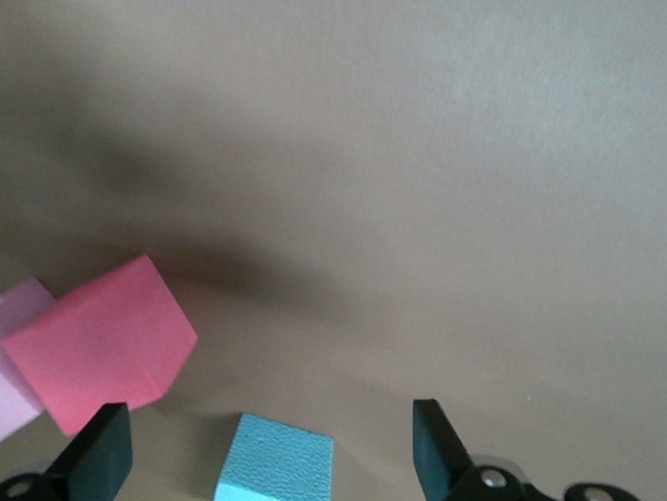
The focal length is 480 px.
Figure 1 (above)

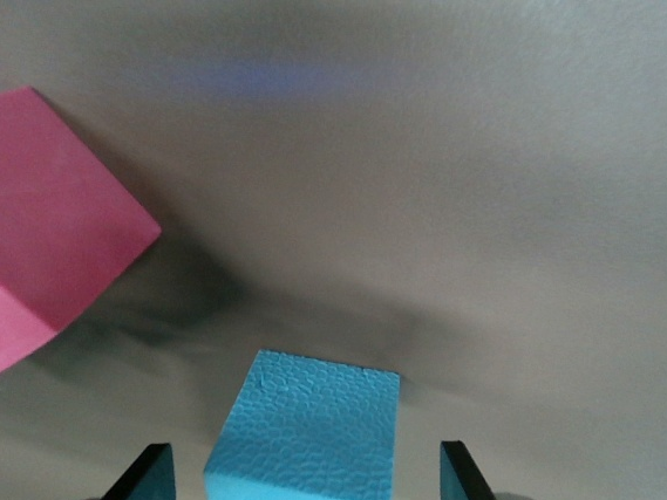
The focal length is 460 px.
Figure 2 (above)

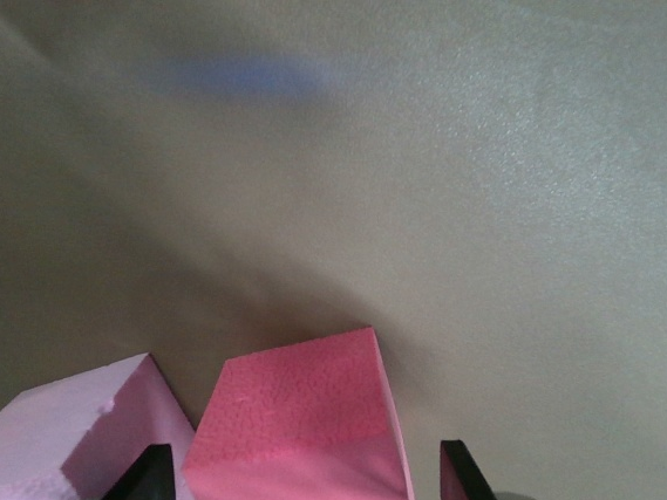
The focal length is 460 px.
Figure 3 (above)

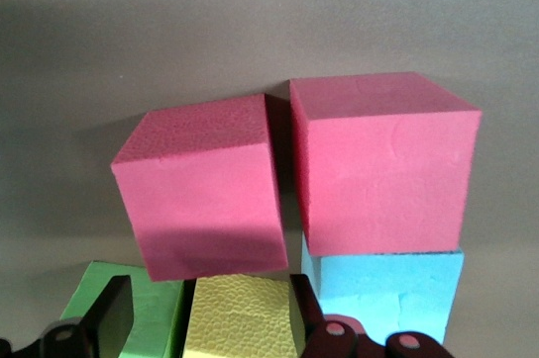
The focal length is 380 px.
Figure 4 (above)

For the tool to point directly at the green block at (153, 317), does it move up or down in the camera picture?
Down
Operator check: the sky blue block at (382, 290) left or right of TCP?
Right
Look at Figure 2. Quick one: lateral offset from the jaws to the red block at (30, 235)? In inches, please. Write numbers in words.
Left by three inches
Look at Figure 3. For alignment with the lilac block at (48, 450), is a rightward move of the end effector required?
Nope
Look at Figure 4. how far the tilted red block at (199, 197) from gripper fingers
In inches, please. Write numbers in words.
Two inches
